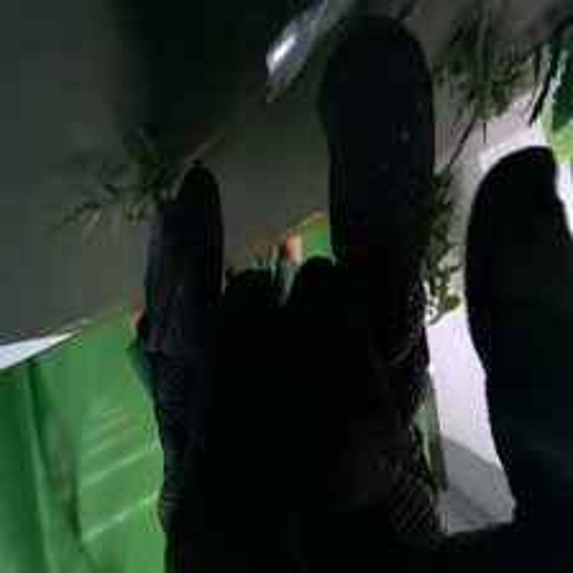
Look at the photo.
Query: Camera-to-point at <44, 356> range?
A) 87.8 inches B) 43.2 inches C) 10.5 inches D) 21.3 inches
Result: B) 43.2 inches
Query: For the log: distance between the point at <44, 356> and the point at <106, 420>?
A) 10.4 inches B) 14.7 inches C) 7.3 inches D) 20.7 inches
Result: A) 10.4 inches
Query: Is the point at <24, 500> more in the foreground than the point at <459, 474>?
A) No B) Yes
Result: B) Yes
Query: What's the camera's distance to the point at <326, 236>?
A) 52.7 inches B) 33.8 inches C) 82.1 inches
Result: A) 52.7 inches
